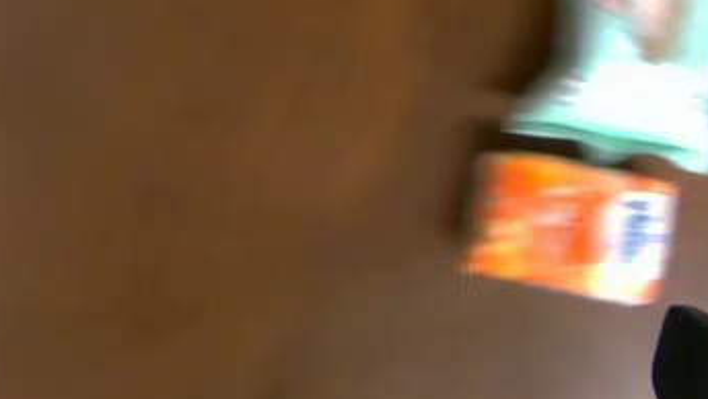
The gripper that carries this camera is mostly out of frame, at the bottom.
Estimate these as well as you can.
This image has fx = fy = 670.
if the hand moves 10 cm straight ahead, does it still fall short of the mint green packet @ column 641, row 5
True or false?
True.
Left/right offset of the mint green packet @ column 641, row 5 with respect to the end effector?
Right: 14.9 cm.
